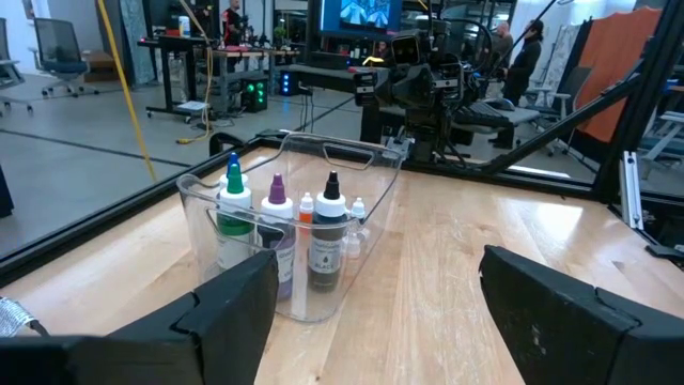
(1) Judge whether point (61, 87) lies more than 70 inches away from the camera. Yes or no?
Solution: yes
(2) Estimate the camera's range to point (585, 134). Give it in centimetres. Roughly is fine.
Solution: 318 centimetres
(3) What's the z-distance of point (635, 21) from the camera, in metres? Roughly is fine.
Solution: 2.87 metres
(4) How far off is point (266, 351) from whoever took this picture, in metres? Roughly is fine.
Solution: 0.28 metres
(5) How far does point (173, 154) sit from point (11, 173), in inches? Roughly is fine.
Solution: 39 inches
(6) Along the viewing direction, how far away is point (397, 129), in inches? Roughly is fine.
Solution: 42 inches
